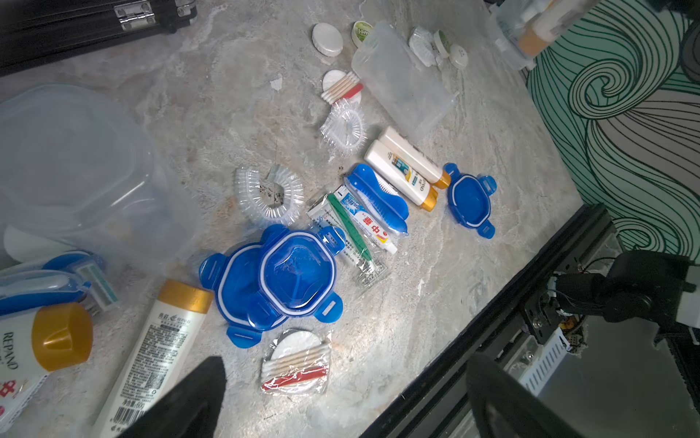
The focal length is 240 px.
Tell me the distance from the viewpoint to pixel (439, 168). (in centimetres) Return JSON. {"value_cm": 35}
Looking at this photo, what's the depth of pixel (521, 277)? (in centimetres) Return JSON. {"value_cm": 42}
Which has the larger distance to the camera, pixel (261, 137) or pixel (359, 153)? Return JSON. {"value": "pixel (359, 153)"}
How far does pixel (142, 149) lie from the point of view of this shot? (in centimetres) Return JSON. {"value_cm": 13}
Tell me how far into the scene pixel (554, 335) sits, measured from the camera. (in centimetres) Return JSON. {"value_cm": 41}
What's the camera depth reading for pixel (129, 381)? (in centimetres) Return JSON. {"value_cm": 19}
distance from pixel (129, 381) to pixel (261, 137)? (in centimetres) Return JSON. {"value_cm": 25}
